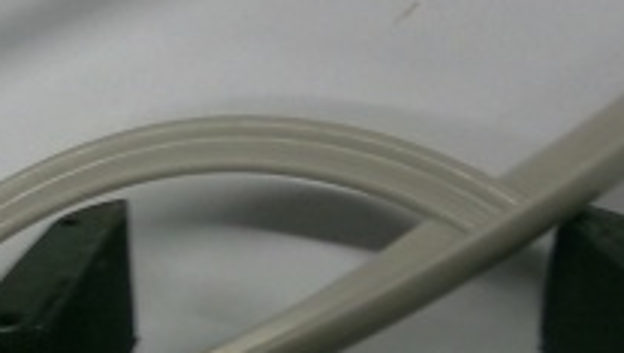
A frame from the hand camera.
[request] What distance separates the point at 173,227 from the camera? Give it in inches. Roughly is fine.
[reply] 5 inches.
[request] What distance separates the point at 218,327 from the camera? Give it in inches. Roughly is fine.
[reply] 4 inches.
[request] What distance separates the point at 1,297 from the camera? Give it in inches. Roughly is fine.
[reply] 3 inches.
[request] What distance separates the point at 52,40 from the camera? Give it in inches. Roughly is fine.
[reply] 5 inches.
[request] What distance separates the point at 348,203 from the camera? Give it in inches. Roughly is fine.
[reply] 5 inches.
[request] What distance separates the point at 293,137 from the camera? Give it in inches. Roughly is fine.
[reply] 4 inches.
